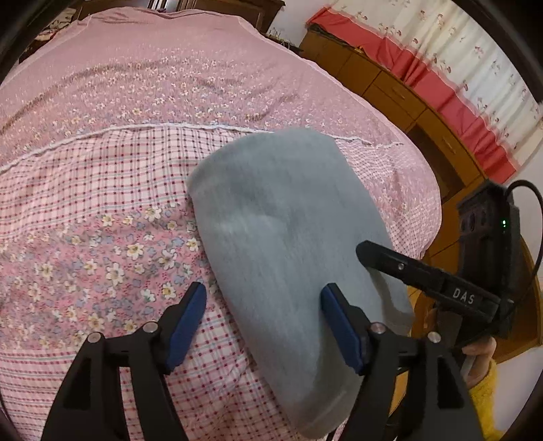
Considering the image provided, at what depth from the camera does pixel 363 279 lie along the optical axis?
13.6 centimetres

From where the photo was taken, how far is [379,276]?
145 millimetres

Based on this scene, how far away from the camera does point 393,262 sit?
0.13 metres

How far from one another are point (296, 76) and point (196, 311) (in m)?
0.52

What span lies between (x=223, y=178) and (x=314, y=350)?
115 mm

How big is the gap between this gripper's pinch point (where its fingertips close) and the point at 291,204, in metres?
0.06

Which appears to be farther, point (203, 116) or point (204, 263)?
point (203, 116)

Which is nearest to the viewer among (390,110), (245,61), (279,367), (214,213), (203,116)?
(279,367)

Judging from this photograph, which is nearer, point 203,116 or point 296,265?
point 296,265

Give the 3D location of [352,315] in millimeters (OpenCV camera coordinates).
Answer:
(41, 39, 84)

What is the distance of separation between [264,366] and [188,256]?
0.261ft

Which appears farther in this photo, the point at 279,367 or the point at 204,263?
the point at 204,263

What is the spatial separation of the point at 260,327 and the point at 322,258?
0.06 metres

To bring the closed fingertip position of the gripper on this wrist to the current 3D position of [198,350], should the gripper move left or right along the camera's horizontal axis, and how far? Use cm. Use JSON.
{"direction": "left", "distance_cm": 3.6}

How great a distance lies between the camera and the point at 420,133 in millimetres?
1125

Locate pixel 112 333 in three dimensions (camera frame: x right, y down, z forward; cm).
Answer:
(-8.4, 5.7, 8.2)

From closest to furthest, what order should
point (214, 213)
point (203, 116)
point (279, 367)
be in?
point (279, 367) < point (214, 213) < point (203, 116)

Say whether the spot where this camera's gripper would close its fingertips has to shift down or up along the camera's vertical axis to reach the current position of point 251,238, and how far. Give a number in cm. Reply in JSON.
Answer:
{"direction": "up", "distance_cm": 3.1}

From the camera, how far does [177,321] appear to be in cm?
7.6

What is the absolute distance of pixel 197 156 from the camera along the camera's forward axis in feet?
0.47

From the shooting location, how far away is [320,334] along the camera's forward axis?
0.341 feet

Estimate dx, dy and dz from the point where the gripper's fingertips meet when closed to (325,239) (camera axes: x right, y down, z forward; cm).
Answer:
(4.2, -2.9, 0.2)

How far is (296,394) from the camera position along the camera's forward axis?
0.09 meters

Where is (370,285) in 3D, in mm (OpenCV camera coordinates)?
(81, 41, 138)

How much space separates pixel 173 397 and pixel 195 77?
12.91 inches

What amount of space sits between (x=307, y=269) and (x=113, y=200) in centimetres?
13.0

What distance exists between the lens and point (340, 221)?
14.4 cm
